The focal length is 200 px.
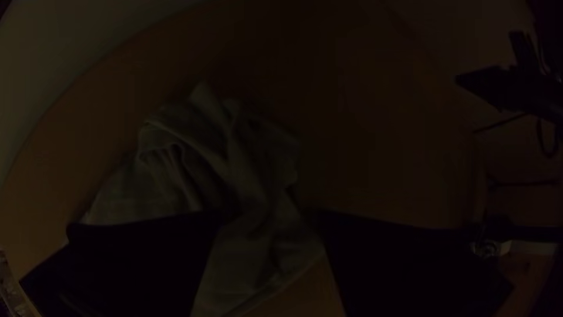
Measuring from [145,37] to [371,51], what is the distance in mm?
406

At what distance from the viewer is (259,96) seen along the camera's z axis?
0.821 ft

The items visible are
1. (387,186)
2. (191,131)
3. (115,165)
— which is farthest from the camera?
(387,186)

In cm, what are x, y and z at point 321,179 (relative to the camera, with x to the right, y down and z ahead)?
(6.5, 2.4, 24.5)

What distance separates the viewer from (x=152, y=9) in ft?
0.735

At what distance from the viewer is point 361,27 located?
325mm

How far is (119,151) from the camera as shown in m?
0.205

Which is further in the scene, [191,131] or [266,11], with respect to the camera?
[266,11]

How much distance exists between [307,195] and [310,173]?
28 mm

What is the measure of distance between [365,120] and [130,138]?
326mm

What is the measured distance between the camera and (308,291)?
0.212 m

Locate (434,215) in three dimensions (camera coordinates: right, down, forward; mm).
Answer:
(316, 105, 279)

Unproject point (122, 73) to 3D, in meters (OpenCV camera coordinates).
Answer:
(-0.216, -0.129, 0.222)

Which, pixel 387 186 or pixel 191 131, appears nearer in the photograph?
pixel 191 131

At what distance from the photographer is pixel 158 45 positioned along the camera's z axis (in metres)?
0.239

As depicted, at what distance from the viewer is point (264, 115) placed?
0.247 m

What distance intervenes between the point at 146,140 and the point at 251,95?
14.0 cm

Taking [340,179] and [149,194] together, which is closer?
[149,194]

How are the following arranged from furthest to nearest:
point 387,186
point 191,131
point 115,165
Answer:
point 387,186 > point 115,165 > point 191,131

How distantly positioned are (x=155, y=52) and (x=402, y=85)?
438mm

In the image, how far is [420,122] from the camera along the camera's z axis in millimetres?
307

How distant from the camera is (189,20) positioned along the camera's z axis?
0.841ft

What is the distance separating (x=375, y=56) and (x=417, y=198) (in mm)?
272
